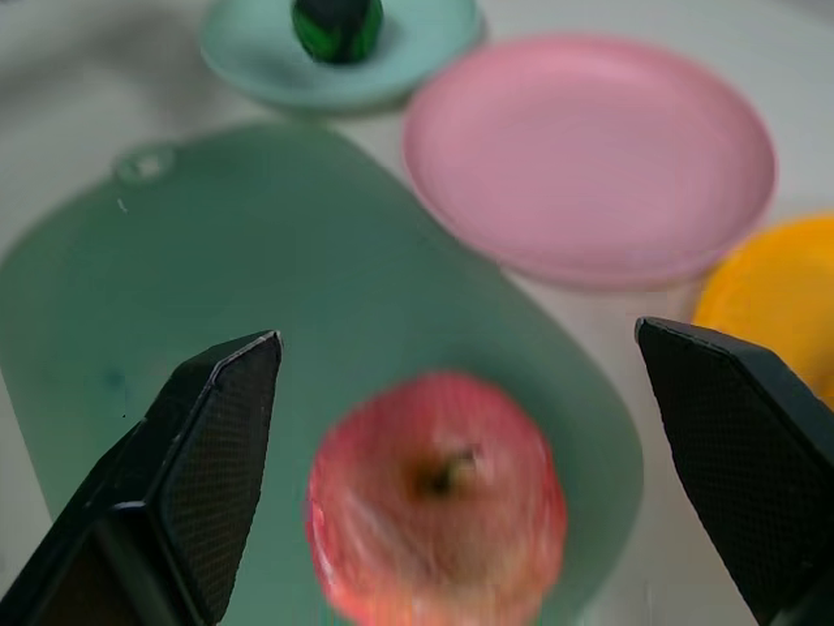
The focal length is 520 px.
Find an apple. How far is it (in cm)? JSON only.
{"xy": [438, 511], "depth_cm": 13.5}
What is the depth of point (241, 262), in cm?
26.4
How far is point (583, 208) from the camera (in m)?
0.274
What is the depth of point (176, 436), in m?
0.062
